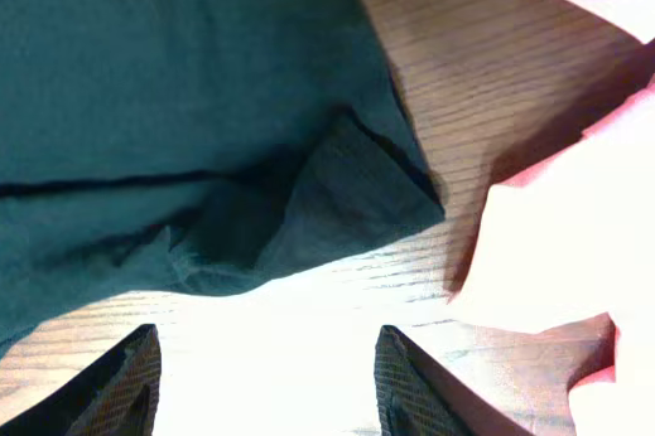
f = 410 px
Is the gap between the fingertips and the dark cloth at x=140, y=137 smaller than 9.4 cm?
No
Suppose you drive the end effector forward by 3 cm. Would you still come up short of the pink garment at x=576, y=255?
Yes
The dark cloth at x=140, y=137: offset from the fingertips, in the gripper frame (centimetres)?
6.0 left; 2.1 up; 11.5 forward
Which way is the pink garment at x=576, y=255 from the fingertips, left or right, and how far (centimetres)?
11.7 right
